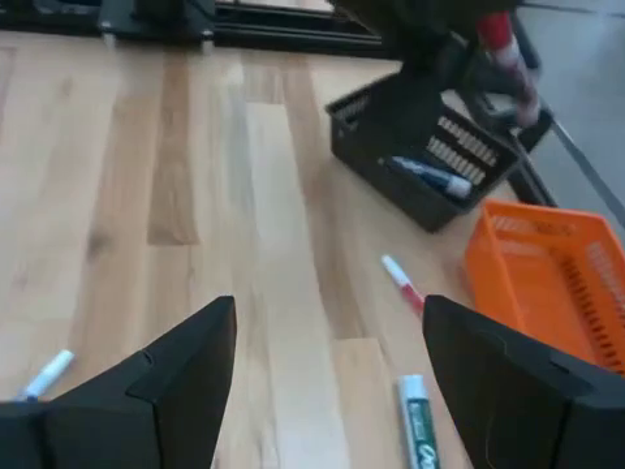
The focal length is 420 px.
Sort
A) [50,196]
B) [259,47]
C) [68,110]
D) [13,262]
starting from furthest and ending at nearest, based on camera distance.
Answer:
[259,47] → [68,110] → [50,196] → [13,262]

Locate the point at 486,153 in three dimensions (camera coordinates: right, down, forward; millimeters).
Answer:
(165, -77, 411)

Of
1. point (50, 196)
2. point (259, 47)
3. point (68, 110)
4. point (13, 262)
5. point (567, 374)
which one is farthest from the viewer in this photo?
point (259, 47)

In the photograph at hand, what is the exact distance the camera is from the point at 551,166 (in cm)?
197.8

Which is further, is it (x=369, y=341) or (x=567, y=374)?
(x=369, y=341)

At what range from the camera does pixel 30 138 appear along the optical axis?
1.184 feet

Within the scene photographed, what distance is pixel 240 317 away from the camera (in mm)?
303

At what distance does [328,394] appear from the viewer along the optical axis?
0.283m

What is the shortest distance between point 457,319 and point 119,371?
0.066 meters

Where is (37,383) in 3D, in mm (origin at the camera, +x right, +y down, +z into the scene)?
(-164, 89, 241)

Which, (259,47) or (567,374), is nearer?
(567,374)

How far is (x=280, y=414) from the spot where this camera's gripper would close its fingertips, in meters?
0.187

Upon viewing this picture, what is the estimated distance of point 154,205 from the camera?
34.5 cm

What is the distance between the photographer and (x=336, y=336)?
309mm

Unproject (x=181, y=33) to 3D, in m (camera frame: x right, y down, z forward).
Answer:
(-0.148, -0.228, 0.469)

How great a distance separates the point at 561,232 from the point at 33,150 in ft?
1.514

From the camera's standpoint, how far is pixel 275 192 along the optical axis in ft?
1.251

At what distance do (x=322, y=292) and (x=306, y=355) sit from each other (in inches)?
2.06

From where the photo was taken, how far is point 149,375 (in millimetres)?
64

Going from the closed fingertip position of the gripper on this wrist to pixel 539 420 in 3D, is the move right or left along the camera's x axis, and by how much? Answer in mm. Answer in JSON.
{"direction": "right", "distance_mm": 30}

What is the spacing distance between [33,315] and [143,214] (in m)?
0.109

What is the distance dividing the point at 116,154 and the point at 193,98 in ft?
0.359

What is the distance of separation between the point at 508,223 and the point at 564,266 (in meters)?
0.075

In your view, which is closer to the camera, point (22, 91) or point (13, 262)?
point (13, 262)

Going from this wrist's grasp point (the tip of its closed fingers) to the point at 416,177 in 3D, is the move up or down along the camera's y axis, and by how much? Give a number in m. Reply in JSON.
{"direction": "up", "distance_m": 0.066}

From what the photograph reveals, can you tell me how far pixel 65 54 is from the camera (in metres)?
0.440

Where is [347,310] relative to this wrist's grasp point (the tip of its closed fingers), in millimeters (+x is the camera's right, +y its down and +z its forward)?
(21, 39, 214)
